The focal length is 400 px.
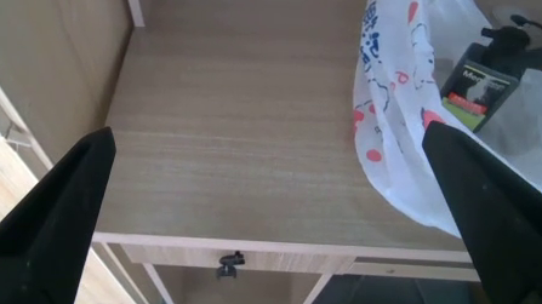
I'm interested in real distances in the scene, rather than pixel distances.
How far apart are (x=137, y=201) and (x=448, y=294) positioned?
97.9 cm

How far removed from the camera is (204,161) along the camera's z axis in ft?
1.50

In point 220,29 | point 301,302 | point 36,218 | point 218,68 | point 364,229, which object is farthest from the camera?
point 301,302

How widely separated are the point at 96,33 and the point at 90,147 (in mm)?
418

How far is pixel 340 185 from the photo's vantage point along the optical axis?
1.502 feet

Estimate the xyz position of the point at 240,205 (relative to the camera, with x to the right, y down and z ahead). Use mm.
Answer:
(-34, 58, 431)

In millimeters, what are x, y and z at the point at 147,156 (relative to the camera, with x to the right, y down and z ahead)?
(-144, 6, 454)

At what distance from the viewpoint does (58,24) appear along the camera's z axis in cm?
38.1

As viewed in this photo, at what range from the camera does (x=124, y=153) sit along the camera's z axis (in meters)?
0.45

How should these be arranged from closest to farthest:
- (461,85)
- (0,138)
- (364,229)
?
(0,138) < (364,229) < (461,85)

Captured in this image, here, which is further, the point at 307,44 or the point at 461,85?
the point at 307,44

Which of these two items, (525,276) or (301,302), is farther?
(301,302)

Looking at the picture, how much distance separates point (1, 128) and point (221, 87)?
26.9 centimetres

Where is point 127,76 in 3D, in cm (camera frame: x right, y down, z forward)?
(-19.2, -9.9, 51.9)

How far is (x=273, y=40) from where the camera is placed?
23.09 inches

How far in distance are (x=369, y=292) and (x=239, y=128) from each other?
2.585 feet

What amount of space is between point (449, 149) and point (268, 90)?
1.386ft

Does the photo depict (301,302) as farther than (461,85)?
Yes

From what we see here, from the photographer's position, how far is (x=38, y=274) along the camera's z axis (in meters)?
0.08

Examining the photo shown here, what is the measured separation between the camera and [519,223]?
9.2 centimetres

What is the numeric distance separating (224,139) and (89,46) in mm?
193

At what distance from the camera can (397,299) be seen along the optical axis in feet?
3.60

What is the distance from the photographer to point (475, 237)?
0.353 feet
